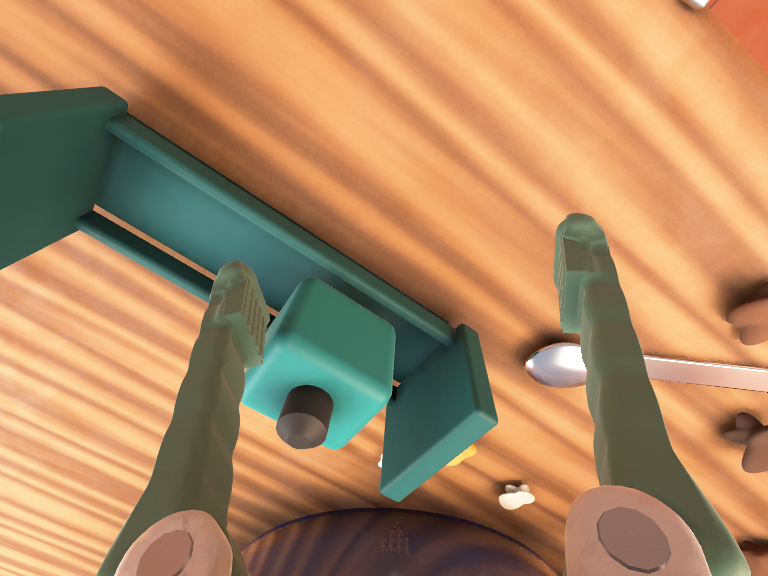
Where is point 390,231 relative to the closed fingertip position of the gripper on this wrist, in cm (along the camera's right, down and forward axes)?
(-0.3, -3.0, 9.2)

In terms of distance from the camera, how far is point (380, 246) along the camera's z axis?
0.899 ft

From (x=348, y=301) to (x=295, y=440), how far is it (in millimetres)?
86

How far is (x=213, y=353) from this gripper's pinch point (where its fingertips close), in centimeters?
8.3

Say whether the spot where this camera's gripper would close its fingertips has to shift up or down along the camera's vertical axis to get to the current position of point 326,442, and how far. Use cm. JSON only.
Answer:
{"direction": "down", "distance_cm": 9.0}

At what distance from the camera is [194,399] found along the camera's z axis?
0.110 metres

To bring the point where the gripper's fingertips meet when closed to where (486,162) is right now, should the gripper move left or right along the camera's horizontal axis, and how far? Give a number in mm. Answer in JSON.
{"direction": "right", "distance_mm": 54}

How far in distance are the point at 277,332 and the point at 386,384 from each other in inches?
2.36

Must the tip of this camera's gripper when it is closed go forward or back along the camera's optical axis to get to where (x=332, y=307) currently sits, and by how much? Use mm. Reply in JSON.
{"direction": "forward", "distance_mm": 49}

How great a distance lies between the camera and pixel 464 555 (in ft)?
1.169

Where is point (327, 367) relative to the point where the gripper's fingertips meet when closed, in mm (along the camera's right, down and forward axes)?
(-35, 45, 17)

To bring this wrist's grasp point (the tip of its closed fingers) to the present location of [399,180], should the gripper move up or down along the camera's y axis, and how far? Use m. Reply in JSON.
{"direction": "up", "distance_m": 0.059}

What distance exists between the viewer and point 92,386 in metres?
0.357

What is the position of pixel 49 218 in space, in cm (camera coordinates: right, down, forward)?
(-17.8, -3.7, 21.6)

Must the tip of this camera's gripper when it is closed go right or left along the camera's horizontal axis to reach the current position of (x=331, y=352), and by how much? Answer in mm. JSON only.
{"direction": "left", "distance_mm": 33}

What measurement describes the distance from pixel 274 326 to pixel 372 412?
0.224 ft

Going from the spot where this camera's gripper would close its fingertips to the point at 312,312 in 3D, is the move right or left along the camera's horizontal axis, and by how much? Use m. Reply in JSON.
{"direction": "left", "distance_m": 0.045}

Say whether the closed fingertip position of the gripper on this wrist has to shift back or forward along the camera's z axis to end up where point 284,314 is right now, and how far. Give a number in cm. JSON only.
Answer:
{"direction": "forward", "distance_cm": 3.1}

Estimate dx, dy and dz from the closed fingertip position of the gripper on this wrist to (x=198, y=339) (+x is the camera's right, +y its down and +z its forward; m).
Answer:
(-0.070, 0.025, -0.041)

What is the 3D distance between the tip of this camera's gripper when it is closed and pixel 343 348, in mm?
55
